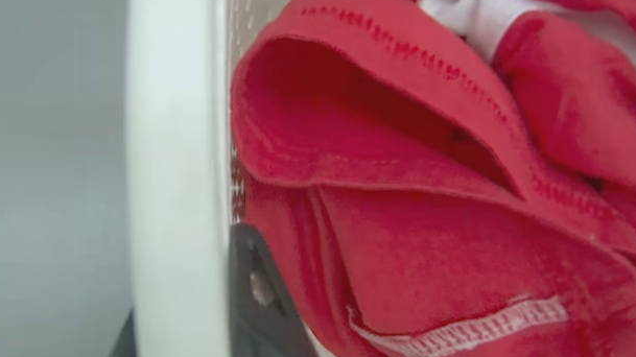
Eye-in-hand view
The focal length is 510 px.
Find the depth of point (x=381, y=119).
Estimated at 141 millimeters.
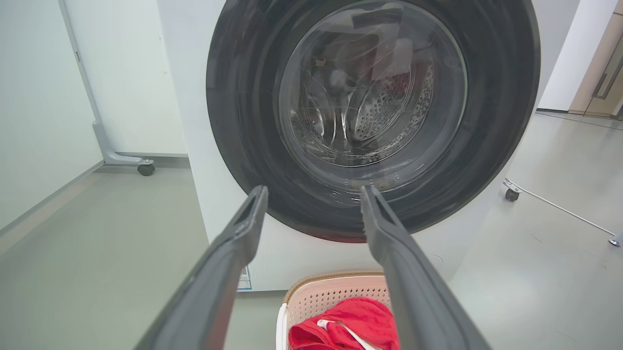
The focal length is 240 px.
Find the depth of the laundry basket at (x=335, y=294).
Estimated at 524 millimeters.
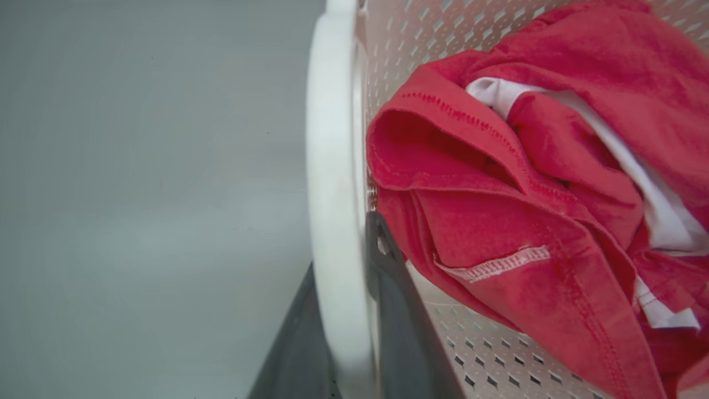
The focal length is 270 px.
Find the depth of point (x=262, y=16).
Estimated at 348 millimeters.
